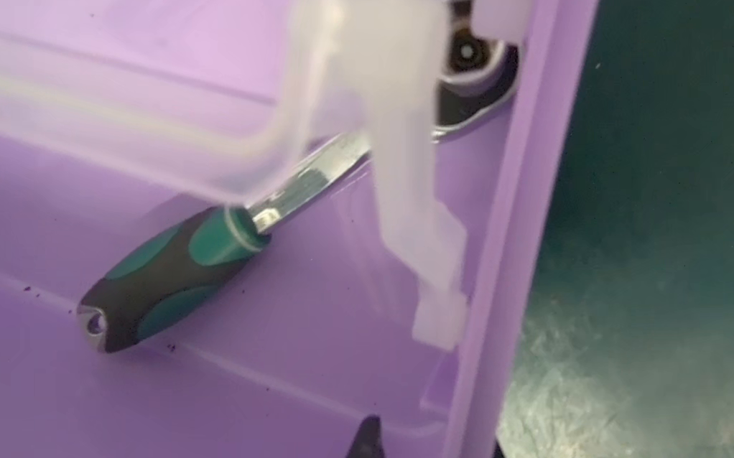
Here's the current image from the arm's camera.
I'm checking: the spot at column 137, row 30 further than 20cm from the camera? no
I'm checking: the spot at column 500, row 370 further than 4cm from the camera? yes
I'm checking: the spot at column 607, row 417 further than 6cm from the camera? yes
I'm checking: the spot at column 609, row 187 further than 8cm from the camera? yes
